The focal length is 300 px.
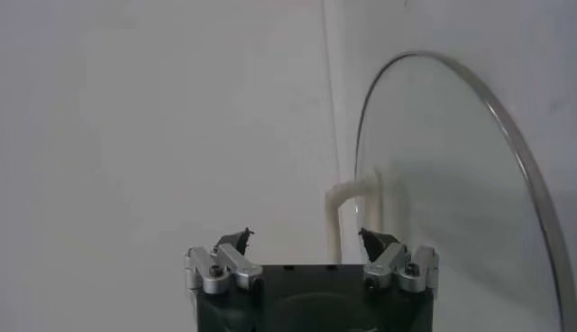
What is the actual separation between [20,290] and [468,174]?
640mm

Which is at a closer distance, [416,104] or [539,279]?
[539,279]

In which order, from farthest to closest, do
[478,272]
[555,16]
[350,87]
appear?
[350,87], [478,272], [555,16]

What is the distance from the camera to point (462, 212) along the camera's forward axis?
206mm

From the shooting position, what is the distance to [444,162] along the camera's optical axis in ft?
0.712

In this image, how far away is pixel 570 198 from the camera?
5.21 inches

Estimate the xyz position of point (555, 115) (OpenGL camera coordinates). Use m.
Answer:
(0.122, 0.026, -0.135)

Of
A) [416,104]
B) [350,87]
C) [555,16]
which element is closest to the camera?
[555,16]

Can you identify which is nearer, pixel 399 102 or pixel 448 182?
pixel 448 182

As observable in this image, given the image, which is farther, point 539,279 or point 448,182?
point 448,182

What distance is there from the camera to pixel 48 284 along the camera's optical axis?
472mm

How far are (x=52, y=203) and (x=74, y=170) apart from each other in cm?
6.3

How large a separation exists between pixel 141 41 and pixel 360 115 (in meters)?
0.382

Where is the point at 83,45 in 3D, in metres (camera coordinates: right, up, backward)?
(-0.334, 0.203, -0.479)

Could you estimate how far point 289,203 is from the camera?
1.689 ft

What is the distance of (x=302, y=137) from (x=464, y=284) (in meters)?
0.349

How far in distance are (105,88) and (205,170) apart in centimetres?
20.9

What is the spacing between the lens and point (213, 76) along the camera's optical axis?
504 millimetres

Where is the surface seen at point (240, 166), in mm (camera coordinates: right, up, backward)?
(-83, 8, -509)

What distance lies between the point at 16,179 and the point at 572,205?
0.650 m

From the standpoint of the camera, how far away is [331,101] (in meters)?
0.507

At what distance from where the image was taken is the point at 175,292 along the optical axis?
494 mm

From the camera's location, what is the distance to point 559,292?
14.0 centimetres
